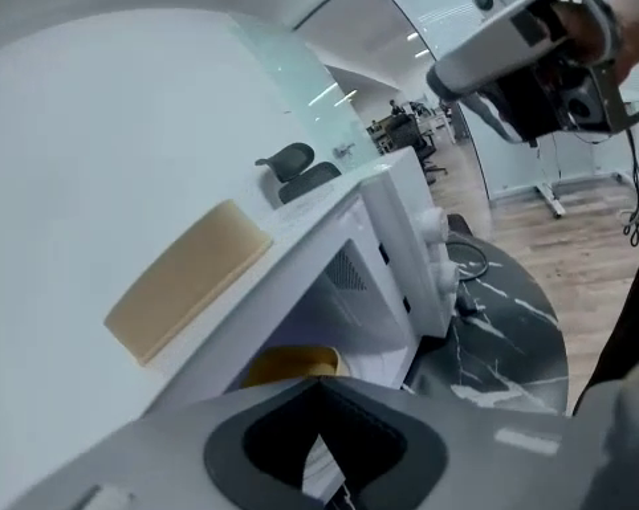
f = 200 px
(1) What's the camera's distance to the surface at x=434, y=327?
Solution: 23.7 cm.
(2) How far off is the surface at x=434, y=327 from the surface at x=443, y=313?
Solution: 2.5 cm.
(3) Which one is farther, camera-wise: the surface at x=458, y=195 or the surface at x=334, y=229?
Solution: The surface at x=458, y=195.
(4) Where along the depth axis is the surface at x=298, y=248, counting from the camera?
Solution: 13.3 cm.
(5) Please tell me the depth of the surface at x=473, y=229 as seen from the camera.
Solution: 139.8 cm.
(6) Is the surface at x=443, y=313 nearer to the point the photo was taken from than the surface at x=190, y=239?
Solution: No.
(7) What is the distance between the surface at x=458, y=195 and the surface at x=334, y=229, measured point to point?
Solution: 241.1 cm.
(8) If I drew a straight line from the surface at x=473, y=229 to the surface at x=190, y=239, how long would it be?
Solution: 186.4 cm.
